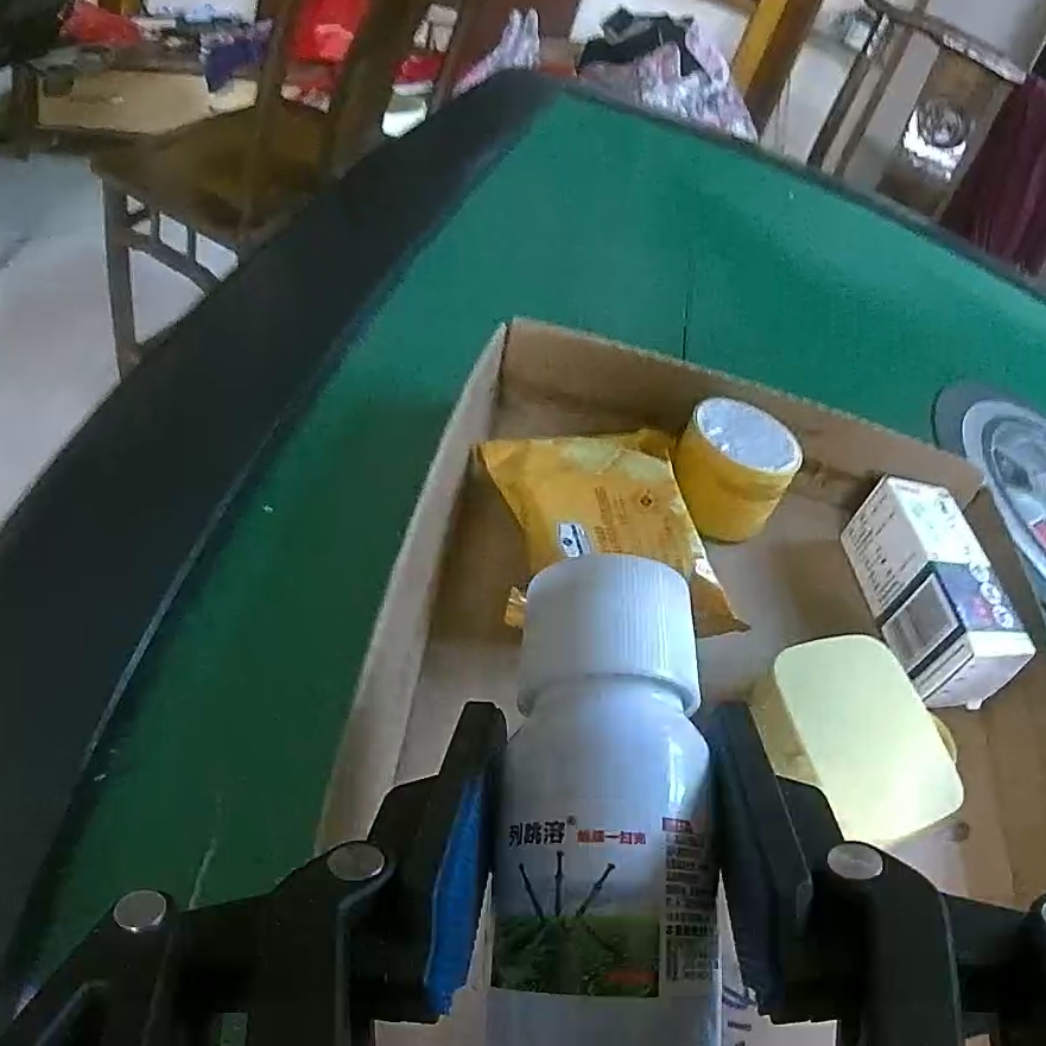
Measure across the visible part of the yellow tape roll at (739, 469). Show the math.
True span ≈ 3.6 cm
Edge pixels: (676, 445), (781, 498)
Span in pixels = √((781 − 676)² + (498 − 445)²) = 118 px
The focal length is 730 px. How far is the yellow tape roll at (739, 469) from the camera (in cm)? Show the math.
Distance from the camera = focal length × true span / span in pixels = 730 × 3.6 / 118 = 22.3 cm
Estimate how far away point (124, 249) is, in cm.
86.7
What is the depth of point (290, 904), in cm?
6.7
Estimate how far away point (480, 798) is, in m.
0.096
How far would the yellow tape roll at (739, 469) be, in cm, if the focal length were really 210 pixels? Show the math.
Distance from the camera = focal length × true span / span in pixels = 210 × 3.6 / 118 = 6.4 cm
